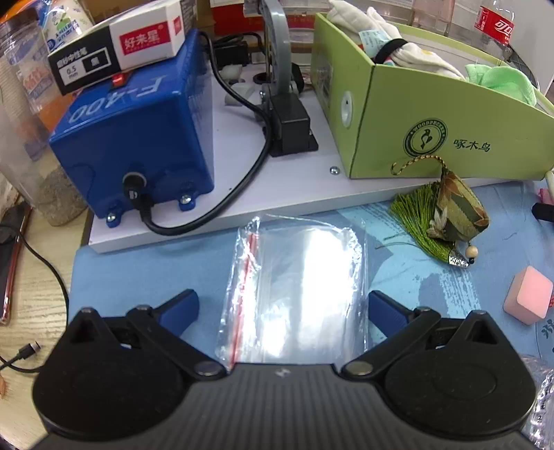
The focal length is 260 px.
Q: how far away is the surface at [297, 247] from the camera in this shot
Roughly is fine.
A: roughly 16 cm
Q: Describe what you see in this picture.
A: A black gripper is over a clear plastic packet on a cluttered blue surface, with a blue machine, a green box and a green tassel-like item nearby.
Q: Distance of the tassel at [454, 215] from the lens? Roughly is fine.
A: roughly 15 cm
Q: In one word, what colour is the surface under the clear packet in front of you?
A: Blue
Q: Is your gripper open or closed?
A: My gripper is open, with its two fingers spread apart.
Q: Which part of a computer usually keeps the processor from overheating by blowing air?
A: The cooling fan
